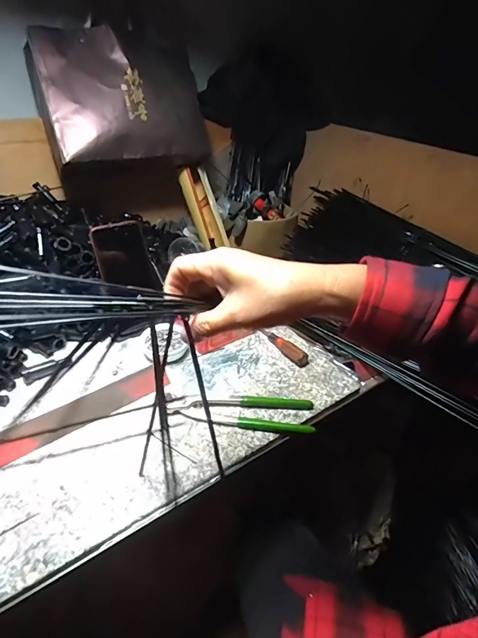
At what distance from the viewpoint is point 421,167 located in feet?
2.166

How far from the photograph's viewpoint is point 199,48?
924 millimetres

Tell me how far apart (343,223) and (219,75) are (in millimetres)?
517

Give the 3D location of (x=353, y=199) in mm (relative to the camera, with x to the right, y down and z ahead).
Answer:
(249, -262, 803)

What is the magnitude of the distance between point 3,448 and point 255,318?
13.65 inches

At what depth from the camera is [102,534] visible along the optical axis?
0.363 m

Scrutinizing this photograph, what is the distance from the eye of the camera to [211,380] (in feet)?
1.767

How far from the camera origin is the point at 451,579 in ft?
3.157

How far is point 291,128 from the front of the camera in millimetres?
899

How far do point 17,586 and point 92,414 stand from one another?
186 mm

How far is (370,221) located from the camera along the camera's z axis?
0.746 meters

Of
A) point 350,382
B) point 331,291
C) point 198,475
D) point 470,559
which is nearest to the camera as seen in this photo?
point 331,291

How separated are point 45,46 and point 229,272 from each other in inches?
23.37

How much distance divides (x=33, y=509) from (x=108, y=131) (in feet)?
1.872

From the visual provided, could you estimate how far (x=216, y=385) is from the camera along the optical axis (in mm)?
535

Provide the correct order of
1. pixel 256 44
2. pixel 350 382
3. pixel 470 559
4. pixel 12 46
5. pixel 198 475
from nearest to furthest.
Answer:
pixel 198 475
pixel 350 382
pixel 12 46
pixel 256 44
pixel 470 559

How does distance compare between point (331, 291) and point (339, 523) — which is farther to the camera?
point (339, 523)

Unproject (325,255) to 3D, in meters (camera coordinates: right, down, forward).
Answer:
(0.177, -0.131, 0.752)

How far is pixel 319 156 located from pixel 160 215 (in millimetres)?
407

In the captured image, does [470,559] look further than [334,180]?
Yes

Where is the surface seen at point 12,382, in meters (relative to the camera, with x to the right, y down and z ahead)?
(-0.311, 0.088, 0.506)

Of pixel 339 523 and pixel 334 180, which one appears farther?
pixel 339 523

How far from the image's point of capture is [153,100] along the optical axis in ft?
2.180
